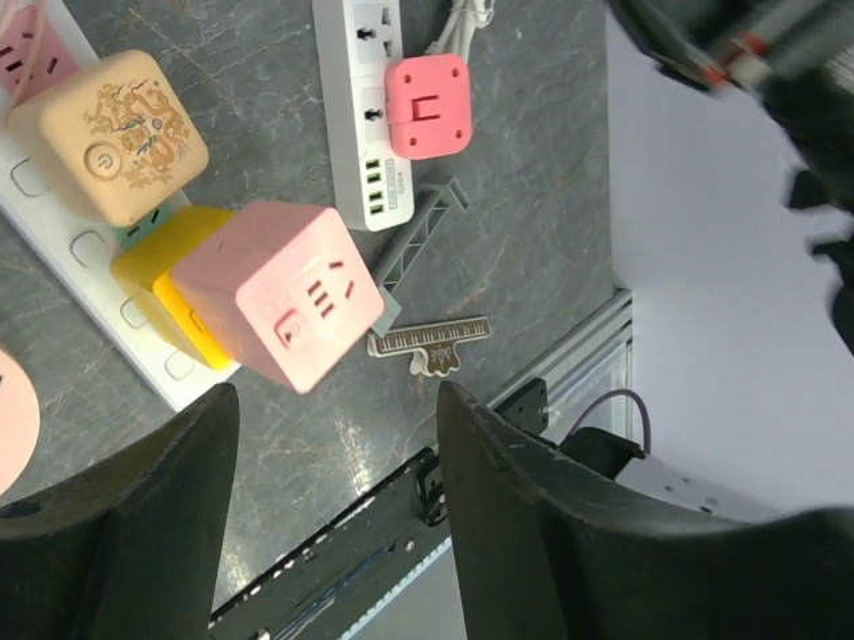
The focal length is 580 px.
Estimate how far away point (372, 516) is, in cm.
51.9
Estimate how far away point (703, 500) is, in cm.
43.7
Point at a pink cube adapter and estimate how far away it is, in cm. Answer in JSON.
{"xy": [282, 286], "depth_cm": 22.7}
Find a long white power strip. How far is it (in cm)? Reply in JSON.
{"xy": [82, 246], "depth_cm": 28.7}
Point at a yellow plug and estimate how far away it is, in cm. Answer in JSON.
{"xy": [167, 258], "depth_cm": 26.9}
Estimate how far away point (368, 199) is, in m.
0.398
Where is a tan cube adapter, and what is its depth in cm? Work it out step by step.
Location: (122, 150)
Edge pixels: (62, 174), (180, 101)
Apparent span = sqrt((180 - 62)^2 + (174 - 101)^2) = 139 px
True span: about 5.8 cm
Depth = focal length * true span / apparent span = 580 * 5.8 / 139 = 24.2 cm
